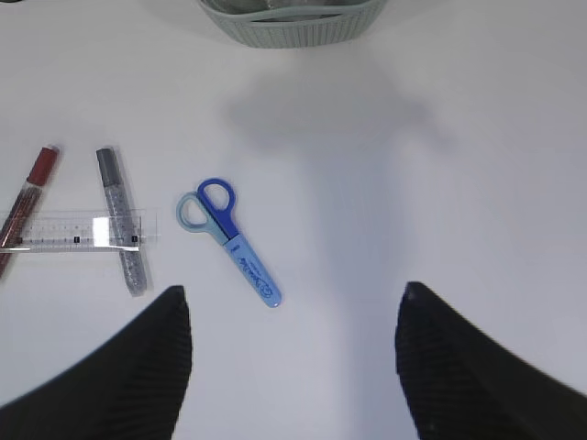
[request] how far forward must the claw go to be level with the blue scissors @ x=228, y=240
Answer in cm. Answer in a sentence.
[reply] The forward distance from the fingertips along the gripper's pointing direction to the blue scissors @ x=228, y=240 is 23.9cm.
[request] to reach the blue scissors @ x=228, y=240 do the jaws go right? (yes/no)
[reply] no
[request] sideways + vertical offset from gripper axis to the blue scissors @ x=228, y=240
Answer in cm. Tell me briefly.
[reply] Move 4.9cm to the left and 11.6cm down.
